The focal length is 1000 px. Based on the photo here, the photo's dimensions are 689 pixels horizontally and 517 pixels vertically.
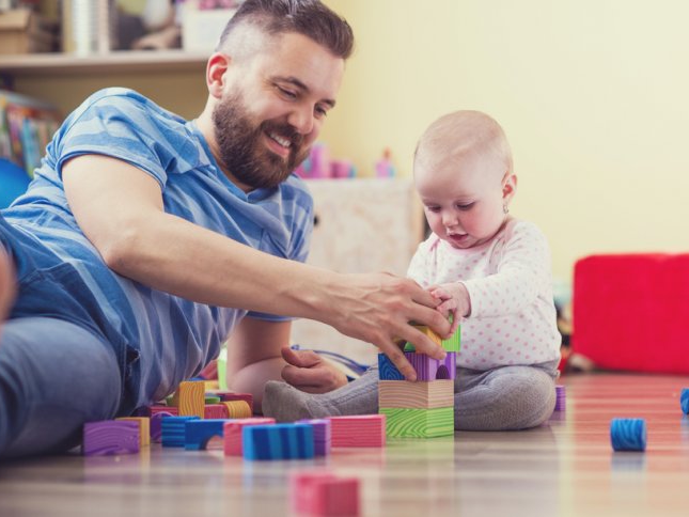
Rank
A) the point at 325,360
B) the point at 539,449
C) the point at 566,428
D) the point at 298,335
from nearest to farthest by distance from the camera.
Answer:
the point at 539,449 < the point at 566,428 < the point at 325,360 < the point at 298,335

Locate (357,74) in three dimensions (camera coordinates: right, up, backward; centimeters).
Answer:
(5, 69, -375)

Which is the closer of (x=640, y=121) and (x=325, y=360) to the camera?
(x=325, y=360)

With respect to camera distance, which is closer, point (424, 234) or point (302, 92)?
point (302, 92)

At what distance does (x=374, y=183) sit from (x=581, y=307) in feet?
2.66

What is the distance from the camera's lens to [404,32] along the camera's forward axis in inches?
147

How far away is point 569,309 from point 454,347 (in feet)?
7.69

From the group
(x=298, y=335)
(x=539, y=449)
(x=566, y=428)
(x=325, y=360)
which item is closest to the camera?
(x=539, y=449)

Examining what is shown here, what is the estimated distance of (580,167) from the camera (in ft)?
11.9

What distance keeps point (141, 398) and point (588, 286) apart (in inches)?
86.4

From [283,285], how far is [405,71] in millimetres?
2521

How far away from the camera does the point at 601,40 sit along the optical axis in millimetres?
3615

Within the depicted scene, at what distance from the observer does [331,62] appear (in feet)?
5.58

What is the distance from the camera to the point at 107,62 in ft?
11.5

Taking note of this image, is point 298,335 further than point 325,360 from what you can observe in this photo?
Yes

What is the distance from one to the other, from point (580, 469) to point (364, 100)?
2.75 metres

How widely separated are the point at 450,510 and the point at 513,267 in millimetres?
760

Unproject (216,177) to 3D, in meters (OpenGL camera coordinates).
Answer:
(-0.21, 0.13, -1.62)

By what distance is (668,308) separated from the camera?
3201 millimetres

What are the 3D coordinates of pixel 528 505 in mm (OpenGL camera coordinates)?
(170, -229, -922)

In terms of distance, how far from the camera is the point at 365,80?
375cm

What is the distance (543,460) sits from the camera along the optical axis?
1208mm

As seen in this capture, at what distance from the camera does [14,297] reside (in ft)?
4.09
